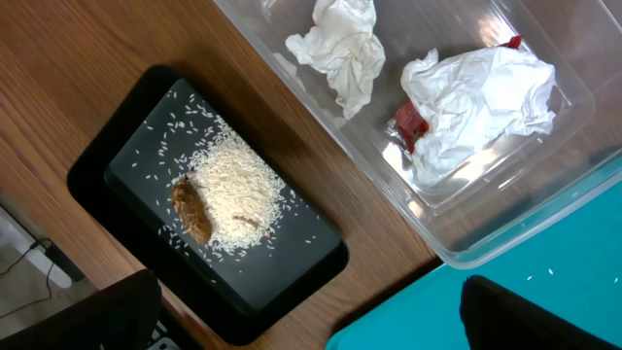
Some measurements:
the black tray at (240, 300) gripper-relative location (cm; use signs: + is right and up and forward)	(-8.8, -23.4, +20.7)
